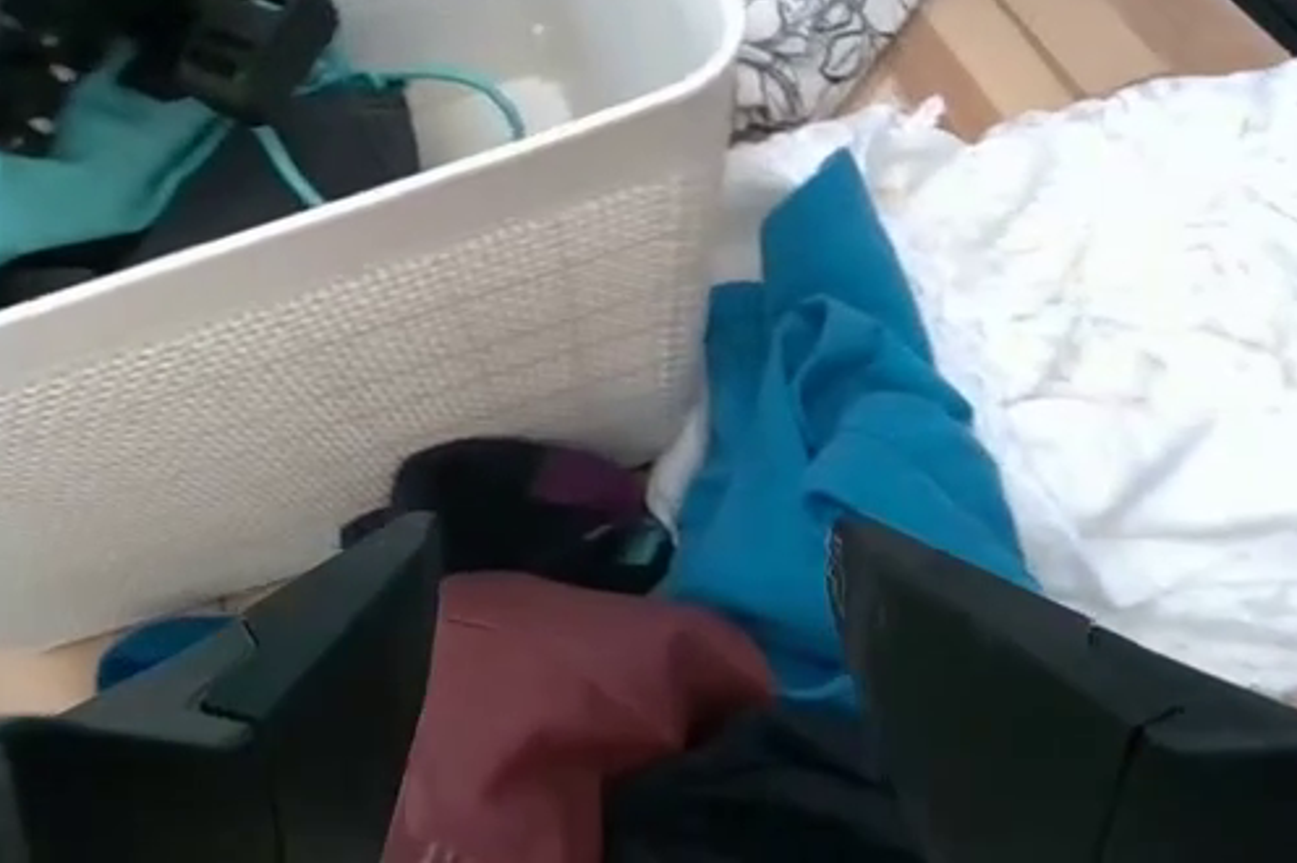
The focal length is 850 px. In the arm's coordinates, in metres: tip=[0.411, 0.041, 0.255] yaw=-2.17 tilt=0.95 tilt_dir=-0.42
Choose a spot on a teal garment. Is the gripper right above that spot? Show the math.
Teal garment: pixel (840, 419)
Going straight down, the gripper lands at: (740, 773)
Offset right in the picture ≈ 0.047 m
Offset up in the picture ≈ 0.105 m
Picture right, in the arm's axes = (cos(yaw), sin(yaw)) = (cos(-2.17), sin(-2.17)) = (-0.564, -0.826)
Picture up, in the arm's axes = (-sin(yaw), cos(yaw)) = (0.826, -0.564)
Move = offset right × picture right + offset up × picture up = 0.047 × (-0.564, -0.826) + 0.105 × (0.826, -0.564) = (0.060, -0.098) m
New position = tip + move = (0.411, 0.041) + (0.060, -0.098) = (0.471, -0.057) m
Distance to move = √(0.060² + (-0.098)²) = 0.115 m
Lined up (within 0.02 m)? 0.115 ≥ 0.02, so no
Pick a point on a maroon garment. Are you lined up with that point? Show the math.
Maroon garment: pixel (553, 681)
Going straight down, the gripper lands at: (740, 773)
Offset right in the picture ≈ -0.047 m
Offset up in the picture ≈ 0.020 m
Picture right, in the arm's axes = (cos(yaw), sin(yaw)) = (cos(-2.17), sin(-2.17)) = (-0.564, -0.826)
Picture up, in the arm's axes = (-sin(yaw), cos(yaw)) = (0.826, -0.564)
Move = offset right × picture right + offset up × picture up = -0.047 × (-0.564, -0.826) + 0.020 × (0.826, -0.564) = (0.043, 0.028) m
New position = tip + move = (0.411, 0.041) + (0.043, 0.028) = (0.454, 0.069) m
Distance to move = √(0.043² + 0.028²) = 0.051 m
Lined up (within 0.02 m)? 0.051 ≥ 0.02, so no
